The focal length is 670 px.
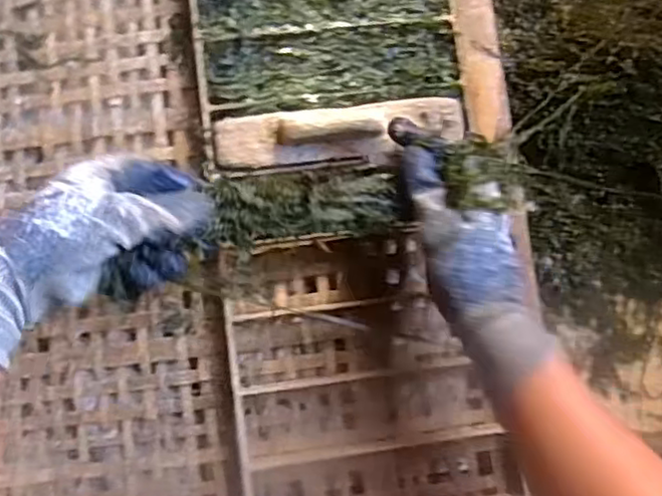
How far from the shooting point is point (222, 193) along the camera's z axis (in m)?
0.47

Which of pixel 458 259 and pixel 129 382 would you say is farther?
pixel 129 382

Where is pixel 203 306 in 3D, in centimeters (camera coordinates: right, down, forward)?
(-10.8, 4.9, 57.9)

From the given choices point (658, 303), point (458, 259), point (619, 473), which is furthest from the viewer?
point (658, 303)

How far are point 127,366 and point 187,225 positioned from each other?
0.634 feet

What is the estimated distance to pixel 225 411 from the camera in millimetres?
576

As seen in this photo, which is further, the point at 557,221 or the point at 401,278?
the point at 557,221

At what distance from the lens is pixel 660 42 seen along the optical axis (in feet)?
2.21

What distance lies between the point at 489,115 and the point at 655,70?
221 mm

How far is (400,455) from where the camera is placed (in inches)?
22.94

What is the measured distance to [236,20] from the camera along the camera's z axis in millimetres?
576

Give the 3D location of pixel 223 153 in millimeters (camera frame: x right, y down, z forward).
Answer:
(-90, -81, 561)

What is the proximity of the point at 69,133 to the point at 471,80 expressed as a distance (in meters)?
0.36

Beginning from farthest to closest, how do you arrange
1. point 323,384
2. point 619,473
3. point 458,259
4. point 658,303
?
point 658,303
point 323,384
point 458,259
point 619,473

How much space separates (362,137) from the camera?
54.9 cm

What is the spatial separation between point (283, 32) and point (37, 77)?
226 mm

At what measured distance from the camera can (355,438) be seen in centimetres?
57.8

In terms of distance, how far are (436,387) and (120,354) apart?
276 mm

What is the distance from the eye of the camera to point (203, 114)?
22.30 inches

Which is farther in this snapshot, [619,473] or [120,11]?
[120,11]

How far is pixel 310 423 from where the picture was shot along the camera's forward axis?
588 mm

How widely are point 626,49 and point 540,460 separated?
449 millimetres

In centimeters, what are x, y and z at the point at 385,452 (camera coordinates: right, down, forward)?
(4.8, 17.5, 58.2)
